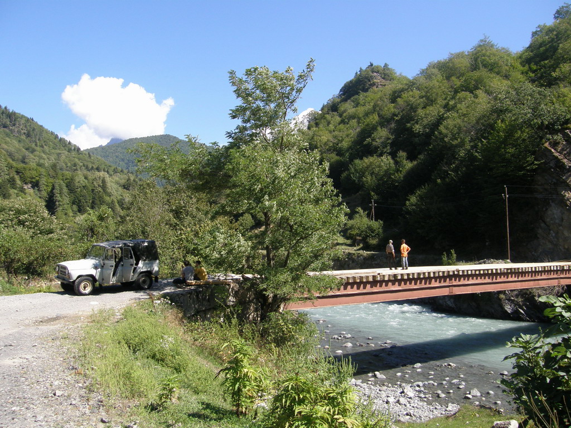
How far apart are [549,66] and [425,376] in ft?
173

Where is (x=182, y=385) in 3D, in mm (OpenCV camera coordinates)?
(-2179, 3624, 8062)

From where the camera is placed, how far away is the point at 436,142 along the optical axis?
54.0 m

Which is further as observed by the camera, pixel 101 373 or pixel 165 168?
pixel 165 168

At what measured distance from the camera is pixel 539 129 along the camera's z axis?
37.1 meters

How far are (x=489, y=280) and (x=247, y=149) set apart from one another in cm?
1630

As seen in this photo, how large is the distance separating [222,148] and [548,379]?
15.6 metres

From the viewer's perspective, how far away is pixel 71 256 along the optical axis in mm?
21875

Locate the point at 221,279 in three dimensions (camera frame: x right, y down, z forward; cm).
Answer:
(-283, 288, 1684)

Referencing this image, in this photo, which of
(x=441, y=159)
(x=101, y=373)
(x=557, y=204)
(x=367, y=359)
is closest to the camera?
(x=101, y=373)

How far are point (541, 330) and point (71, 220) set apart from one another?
77.3 metres

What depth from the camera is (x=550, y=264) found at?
24750mm

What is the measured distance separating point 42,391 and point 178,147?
45.9ft

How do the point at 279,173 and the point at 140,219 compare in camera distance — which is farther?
the point at 140,219

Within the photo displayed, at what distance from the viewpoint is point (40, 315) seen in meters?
11.8

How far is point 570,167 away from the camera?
3369 cm

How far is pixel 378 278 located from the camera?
1784 centimetres

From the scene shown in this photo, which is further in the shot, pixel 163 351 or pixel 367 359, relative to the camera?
pixel 367 359

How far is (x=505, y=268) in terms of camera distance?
22.6 m

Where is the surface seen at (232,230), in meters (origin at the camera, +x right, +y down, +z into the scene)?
(-1.97, 0.63, 14.17)

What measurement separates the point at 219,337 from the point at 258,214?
14.8 ft

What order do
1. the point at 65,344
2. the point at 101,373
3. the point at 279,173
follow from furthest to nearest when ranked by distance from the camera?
1. the point at 279,173
2. the point at 65,344
3. the point at 101,373

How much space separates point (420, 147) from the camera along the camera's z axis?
209ft
